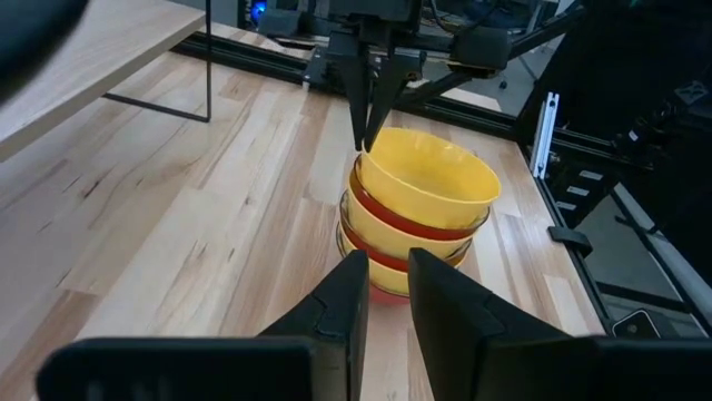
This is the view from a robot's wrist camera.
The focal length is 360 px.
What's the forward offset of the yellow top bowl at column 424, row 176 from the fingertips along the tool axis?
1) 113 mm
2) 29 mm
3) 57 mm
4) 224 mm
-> 4
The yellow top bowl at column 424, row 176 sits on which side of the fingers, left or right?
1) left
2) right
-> 2
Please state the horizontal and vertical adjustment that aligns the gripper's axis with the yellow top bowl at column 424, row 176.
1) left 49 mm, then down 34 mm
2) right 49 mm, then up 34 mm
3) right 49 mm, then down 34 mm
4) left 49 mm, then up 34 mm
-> 3
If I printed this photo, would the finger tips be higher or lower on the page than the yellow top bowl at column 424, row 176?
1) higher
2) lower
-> 2
